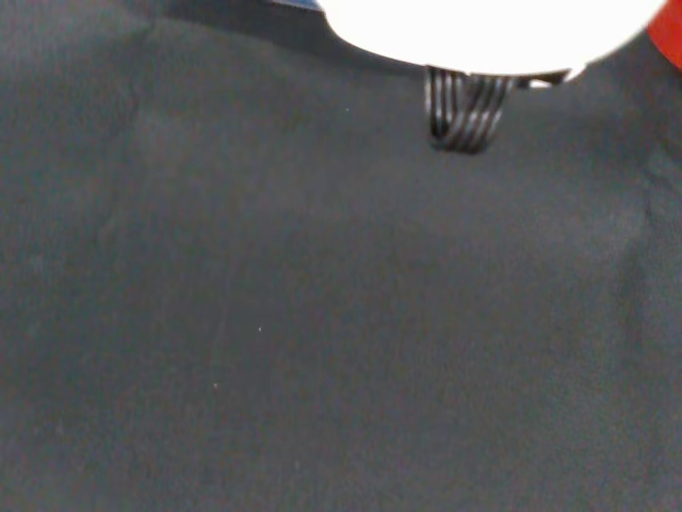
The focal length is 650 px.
1. Can you tell how far point (71, 245) is from the camera? No need to be exact. Reply in plain English.
From where the picture was taken, point (71, 245) is about 27 cm away.
2. What's the camera depth reading for point (607, 108)? No need to be exact. Reply in plain English.
The camera depth at point (607, 108) is 30 cm.
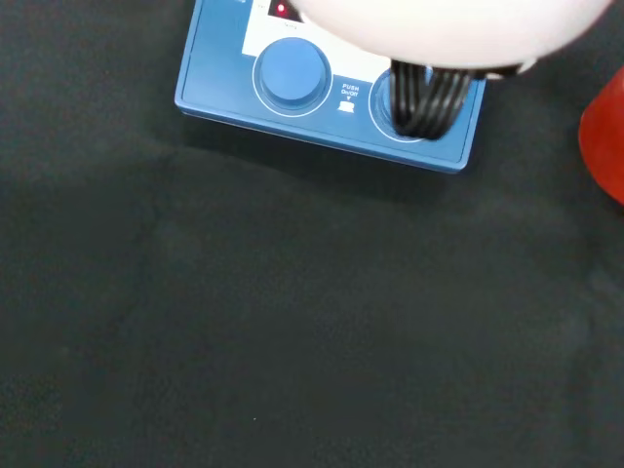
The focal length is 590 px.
3. Can you tell how far point (318, 208) is from the camera? No need to be exact. Reply in plain English.
From where the picture was taken, point (318, 208) is about 32 cm away.
4. What's the camera depth reading for point (312, 188)? No need to be exact. Reply in plain English.
The camera depth at point (312, 188) is 33 cm.
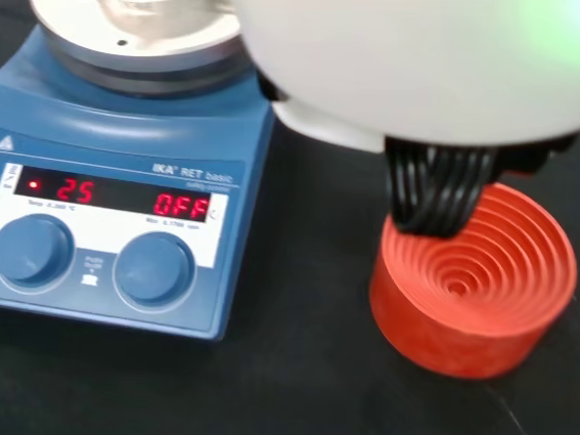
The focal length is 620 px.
5. Can you tell how far point (499, 264) is from the camera? No need to be exact. Reply in plain English.
From where the picture was taken, point (499, 264) is about 33 cm away.
6. What's the camera depth reading for point (476, 336)? No need to be exact. Reply in plain English.
The camera depth at point (476, 336) is 29 cm.
